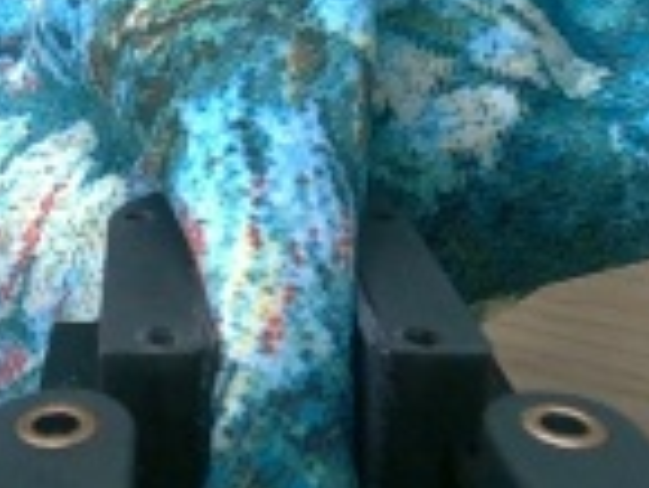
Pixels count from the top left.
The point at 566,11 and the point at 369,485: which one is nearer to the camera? From the camera's viewpoint, the closer of the point at 566,11 and the point at 369,485 is the point at 369,485.
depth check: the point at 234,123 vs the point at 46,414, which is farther Of the point at 234,123 and the point at 46,414, the more remote from the camera is the point at 234,123.
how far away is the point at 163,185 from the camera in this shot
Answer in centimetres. The z-distance from the camera to the point at 163,185 is 9.6 cm.
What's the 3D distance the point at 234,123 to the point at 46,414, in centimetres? distance from the point at 234,123 to the point at 46,414 is roughly 3.4 cm
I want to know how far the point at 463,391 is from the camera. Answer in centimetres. The camera sees the point at 463,391 at a depth of 8.0 cm.
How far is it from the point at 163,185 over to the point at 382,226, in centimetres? The straight-line distance between the point at 163,185 and the point at 382,226 is 2.3 cm.
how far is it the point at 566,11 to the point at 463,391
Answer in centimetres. distance from the point at 566,11 to the point at 463,391 is roughly 7.0 cm
